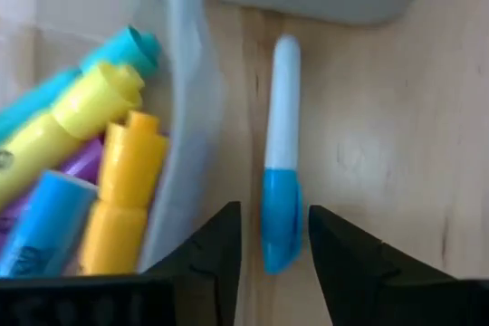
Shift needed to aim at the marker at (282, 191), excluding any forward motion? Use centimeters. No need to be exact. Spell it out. Right: zero centimetres; up: one centimetre.
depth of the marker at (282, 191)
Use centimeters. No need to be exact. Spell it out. Ten centimetres.
